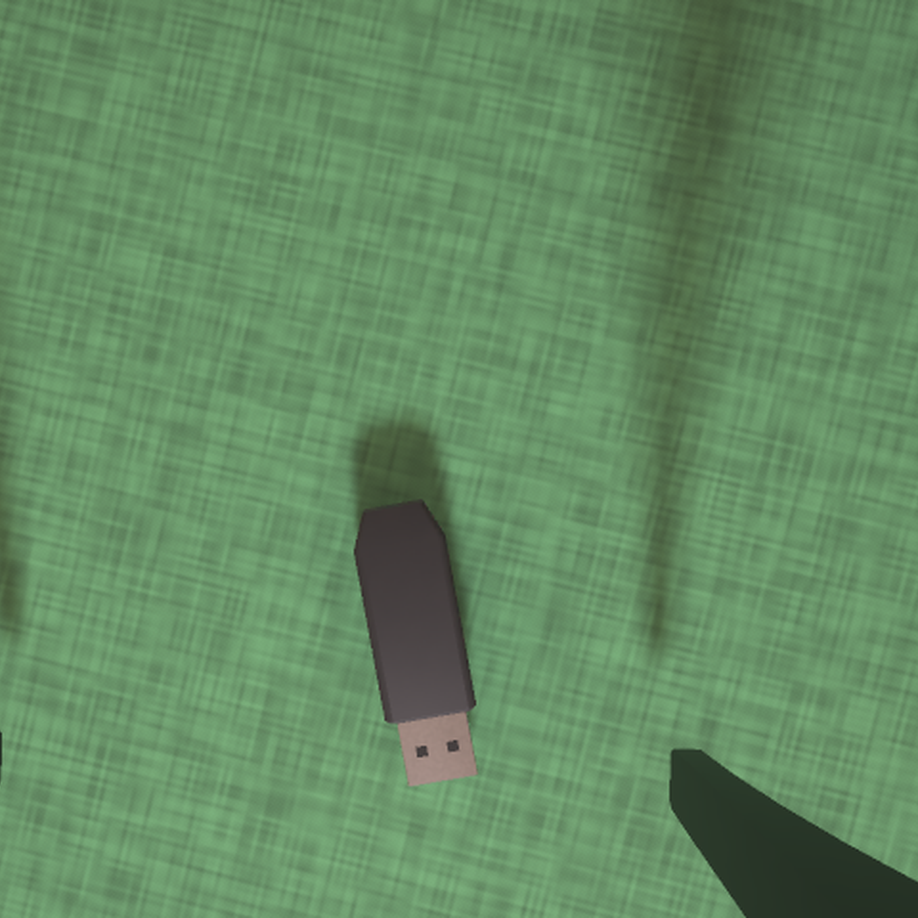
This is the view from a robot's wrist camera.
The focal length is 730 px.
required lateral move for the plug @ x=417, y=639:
right
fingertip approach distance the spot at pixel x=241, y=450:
1 cm
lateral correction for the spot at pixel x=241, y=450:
left
